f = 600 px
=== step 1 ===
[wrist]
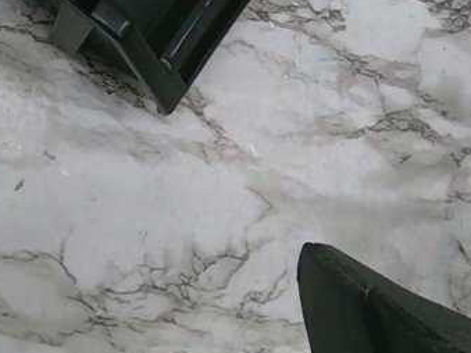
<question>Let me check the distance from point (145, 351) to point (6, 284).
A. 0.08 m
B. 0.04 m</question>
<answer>A.</answer>
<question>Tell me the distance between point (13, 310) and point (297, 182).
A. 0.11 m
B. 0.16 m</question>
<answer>B.</answer>
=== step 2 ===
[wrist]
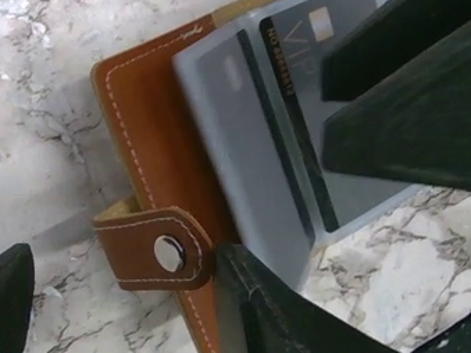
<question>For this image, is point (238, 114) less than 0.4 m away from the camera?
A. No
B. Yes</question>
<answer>B.</answer>
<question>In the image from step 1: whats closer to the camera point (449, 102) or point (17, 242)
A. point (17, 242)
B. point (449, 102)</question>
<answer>A.</answer>
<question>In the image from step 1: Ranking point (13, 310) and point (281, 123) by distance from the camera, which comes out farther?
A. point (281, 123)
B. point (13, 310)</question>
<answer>A.</answer>
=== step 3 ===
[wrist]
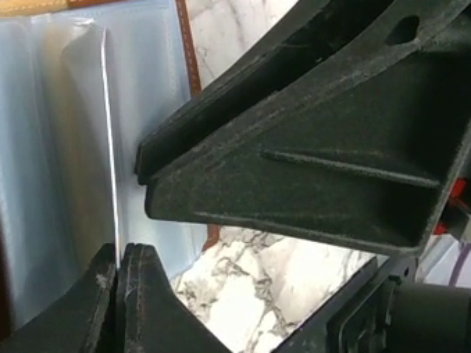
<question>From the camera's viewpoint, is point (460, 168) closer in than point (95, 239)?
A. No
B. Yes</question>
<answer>A.</answer>
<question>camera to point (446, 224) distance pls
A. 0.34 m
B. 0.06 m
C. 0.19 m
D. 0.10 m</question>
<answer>C.</answer>
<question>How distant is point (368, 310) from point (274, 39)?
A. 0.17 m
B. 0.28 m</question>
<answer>B.</answer>
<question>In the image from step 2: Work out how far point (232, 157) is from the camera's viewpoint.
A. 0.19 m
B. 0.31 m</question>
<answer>A.</answer>
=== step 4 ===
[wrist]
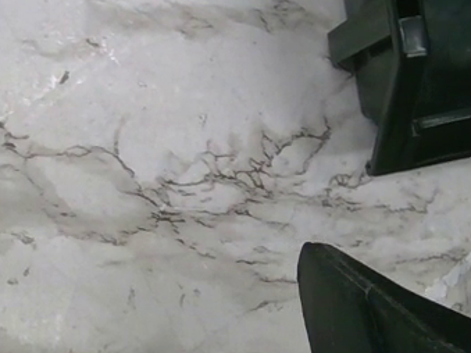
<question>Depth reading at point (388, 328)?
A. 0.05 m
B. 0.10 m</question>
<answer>B.</answer>
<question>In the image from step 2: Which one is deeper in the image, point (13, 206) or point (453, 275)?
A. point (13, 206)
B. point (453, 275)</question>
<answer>B.</answer>
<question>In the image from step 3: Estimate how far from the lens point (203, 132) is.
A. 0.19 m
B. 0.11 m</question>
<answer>A.</answer>
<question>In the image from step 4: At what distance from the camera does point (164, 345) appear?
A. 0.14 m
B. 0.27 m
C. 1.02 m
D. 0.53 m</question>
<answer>B.</answer>
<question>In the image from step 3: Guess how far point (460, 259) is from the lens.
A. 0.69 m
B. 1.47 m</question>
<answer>A.</answer>
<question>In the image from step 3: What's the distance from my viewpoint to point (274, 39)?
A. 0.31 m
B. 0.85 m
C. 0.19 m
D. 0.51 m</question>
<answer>C.</answer>
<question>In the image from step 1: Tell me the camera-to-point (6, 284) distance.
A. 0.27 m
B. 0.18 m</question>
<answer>A.</answer>
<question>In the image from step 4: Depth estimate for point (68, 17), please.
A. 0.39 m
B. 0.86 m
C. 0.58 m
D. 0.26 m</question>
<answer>D.</answer>
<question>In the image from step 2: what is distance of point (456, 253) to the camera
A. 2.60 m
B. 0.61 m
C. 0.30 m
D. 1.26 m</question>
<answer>C.</answer>
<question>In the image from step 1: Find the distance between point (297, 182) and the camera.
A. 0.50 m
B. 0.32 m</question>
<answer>B.</answer>
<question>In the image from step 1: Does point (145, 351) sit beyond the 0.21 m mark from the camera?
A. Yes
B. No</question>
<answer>A.</answer>
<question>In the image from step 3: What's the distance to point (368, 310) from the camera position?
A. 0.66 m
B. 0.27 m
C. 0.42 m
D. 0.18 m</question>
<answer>C.</answer>
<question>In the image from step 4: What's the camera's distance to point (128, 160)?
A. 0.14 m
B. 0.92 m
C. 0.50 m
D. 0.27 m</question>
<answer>D.</answer>
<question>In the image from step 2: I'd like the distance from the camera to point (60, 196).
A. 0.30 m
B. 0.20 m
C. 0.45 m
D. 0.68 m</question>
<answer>B.</answer>
